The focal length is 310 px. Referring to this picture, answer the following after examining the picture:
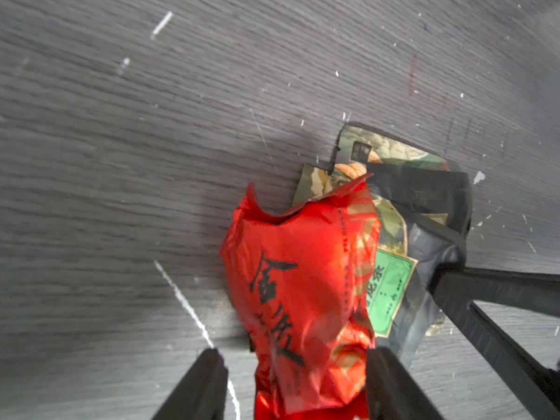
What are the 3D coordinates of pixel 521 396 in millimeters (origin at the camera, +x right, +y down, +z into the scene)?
(93, 67, 120)

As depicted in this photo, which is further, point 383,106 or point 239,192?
point 383,106

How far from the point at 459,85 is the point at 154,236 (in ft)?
0.548

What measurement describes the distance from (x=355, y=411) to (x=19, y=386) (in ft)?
0.342

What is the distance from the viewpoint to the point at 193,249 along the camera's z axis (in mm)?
116

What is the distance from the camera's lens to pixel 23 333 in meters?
0.098

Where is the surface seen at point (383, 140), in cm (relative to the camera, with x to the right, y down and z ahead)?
(4.7, -3.0, 13.8)

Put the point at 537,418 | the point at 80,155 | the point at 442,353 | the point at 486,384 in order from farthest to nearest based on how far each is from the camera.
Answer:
1. the point at 486,384
2. the point at 442,353
3. the point at 537,418
4. the point at 80,155

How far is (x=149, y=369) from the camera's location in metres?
0.117

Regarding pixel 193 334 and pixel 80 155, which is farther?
pixel 193 334

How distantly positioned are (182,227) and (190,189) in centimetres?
1.3

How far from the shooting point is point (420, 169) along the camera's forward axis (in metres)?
0.147

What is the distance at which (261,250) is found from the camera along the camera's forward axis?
0.096 metres

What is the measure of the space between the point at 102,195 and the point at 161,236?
2.2 cm

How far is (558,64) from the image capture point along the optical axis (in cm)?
20.3

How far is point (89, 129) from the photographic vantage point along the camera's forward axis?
95 millimetres

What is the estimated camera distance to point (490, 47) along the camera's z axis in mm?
169

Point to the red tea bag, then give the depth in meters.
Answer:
(295, 290), 0.095 meters
